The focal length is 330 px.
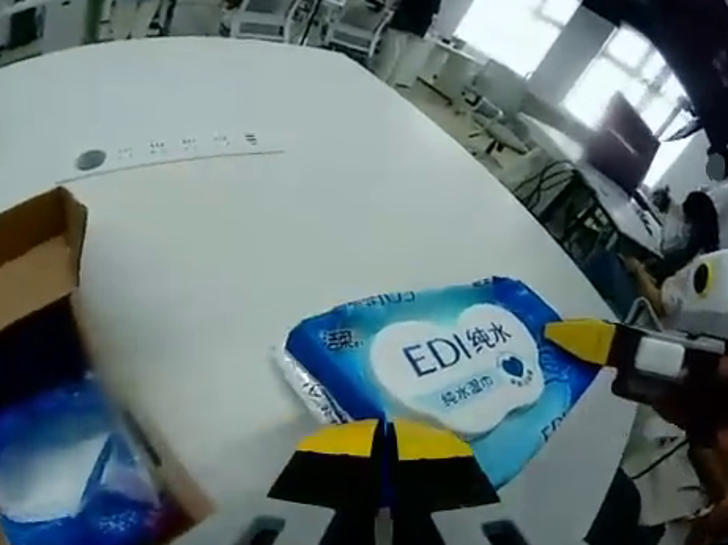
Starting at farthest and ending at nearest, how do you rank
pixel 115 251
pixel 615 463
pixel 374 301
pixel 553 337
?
1. pixel 615 463
2. pixel 115 251
3. pixel 553 337
4. pixel 374 301

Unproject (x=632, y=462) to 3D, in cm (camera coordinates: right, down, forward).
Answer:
(74.4, 54.8, 58.8)

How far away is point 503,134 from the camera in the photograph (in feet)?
7.460

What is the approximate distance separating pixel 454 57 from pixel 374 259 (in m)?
4.314

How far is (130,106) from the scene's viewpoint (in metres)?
0.351

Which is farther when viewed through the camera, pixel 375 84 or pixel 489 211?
pixel 375 84

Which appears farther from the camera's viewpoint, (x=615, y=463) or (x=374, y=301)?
(x=615, y=463)

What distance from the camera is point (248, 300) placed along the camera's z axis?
25.3 cm

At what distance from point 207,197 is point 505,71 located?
4079 mm

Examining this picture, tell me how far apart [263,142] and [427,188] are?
0.249 meters

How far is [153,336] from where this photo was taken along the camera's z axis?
201 mm

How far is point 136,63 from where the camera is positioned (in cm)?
43.7

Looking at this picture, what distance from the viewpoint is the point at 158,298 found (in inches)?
8.65

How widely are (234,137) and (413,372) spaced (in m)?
0.382

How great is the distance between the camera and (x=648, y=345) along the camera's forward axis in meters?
0.136

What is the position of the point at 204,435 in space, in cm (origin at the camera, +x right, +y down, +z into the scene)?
(-10.3, 10.3, 17.5)

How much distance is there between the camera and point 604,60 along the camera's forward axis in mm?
2571

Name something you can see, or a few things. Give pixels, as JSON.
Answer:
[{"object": "dark disc", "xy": [89, 159]}]
